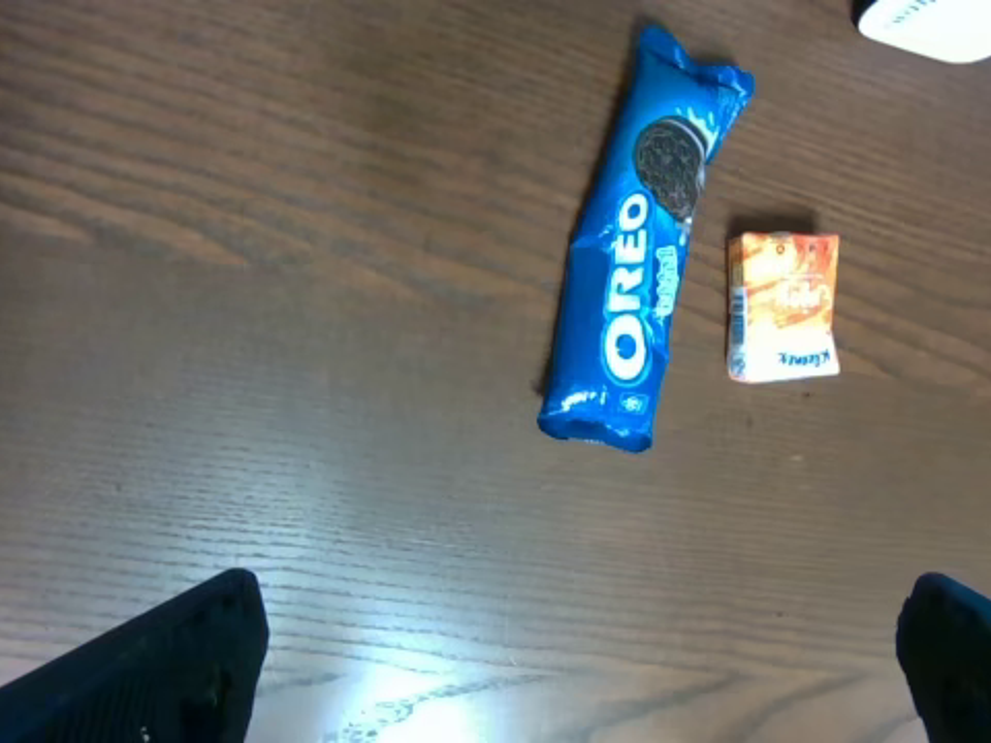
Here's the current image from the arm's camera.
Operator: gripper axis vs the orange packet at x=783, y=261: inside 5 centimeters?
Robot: no
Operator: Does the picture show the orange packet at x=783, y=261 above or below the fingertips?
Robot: above
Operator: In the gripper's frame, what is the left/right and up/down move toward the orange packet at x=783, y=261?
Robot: right 10.1 centimeters, down 2.4 centimeters
